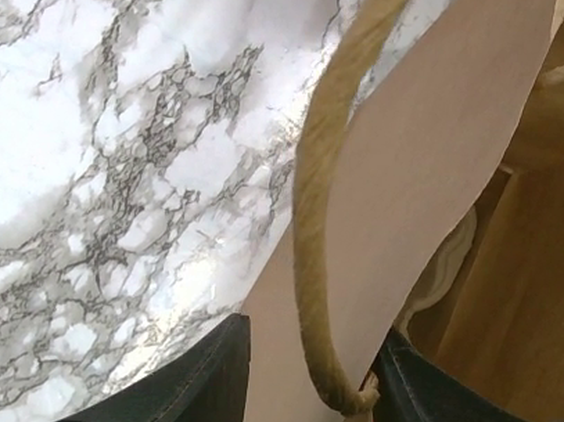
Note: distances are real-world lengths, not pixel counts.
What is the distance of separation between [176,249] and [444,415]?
0.350 meters

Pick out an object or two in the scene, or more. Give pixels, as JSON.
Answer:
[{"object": "rope handle", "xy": [311, 212]}]

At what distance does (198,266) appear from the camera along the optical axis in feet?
1.350

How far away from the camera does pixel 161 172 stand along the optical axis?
417 millimetres

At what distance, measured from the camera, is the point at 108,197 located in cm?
41.1

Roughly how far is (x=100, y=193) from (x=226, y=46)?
0.146m

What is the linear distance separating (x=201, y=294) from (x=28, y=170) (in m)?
0.152

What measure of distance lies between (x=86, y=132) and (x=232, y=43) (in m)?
0.127

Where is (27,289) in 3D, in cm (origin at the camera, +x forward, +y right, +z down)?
(40.0, -18.2, 5.7)

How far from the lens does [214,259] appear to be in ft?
1.354

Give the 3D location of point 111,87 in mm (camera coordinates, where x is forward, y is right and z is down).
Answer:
(420, -125, -90)

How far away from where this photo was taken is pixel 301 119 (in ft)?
1.404

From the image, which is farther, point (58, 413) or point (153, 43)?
point (153, 43)

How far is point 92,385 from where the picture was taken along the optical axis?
0.396m

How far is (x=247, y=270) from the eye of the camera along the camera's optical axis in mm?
414

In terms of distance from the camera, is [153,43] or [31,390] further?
[153,43]

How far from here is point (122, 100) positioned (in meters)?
0.420
